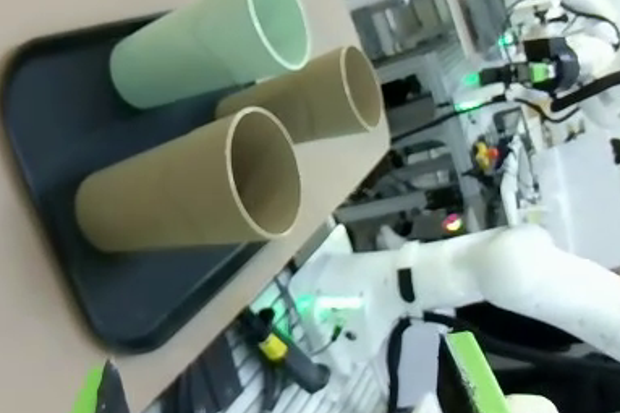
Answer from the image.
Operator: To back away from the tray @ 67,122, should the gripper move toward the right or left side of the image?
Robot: Right
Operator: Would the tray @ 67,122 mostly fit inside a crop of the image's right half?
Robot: No
